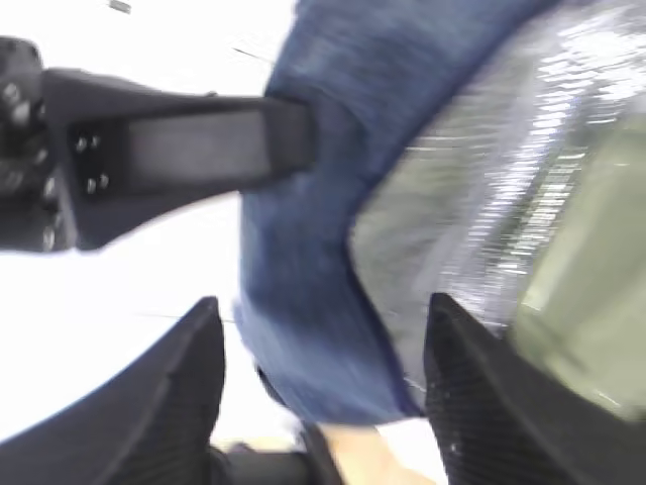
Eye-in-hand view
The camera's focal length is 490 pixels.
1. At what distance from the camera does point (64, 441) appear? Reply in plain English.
Estimated at 2.5 inches.
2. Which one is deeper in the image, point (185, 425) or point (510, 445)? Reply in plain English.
That would be point (185, 425).
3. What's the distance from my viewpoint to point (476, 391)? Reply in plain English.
About 3.3 inches.
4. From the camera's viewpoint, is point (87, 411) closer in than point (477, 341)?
Yes.
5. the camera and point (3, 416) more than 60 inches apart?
No.
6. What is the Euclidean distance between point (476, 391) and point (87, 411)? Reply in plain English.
It's about 2.4 inches.
